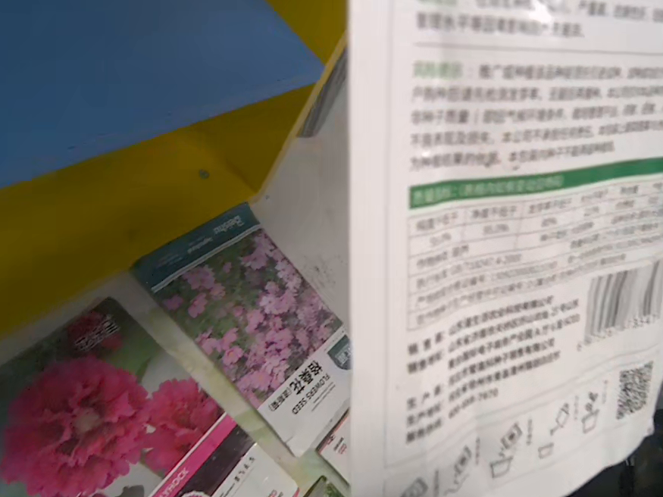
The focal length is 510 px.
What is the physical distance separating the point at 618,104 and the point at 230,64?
258mm

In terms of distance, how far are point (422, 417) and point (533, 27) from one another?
0.227 ft

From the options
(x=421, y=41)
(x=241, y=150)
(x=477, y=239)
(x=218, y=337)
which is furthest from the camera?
(x=241, y=150)

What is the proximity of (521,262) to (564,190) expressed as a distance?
0.64 inches

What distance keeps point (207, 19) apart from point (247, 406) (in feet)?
0.779

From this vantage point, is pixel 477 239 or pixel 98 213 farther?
pixel 98 213

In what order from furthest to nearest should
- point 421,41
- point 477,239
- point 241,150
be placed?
point 241,150
point 477,239
point 421,41

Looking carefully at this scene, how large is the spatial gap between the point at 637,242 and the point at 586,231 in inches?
0.90

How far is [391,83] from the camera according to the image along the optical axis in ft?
0.239

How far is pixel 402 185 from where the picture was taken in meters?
0.080

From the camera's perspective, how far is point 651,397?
14.5 centimetres

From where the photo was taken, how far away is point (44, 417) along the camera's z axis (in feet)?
0.983

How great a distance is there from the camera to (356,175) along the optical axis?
0.075m

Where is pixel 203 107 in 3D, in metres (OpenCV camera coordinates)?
(-0.068, -0.071, 0.287)

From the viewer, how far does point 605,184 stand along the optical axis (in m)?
0.106

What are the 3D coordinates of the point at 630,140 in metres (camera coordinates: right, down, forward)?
(0.065, -0.022, 0.104)

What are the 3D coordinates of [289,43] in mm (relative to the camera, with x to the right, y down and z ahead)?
(-27, -131, 357)

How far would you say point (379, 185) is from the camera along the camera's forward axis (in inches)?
3.06

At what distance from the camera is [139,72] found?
10.82 inches

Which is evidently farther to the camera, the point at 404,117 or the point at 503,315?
the point at 503,315

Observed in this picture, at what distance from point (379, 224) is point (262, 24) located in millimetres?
309

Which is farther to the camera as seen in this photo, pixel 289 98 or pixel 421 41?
pixel 289 98

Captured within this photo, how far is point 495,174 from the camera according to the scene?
0.292ft
